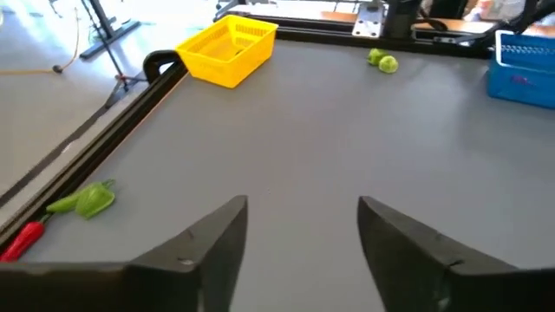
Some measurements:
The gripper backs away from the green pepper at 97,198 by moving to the right.
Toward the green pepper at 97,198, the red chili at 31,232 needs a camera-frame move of 0.05 m to the right, 0.03 m up and 0.02 m forward.
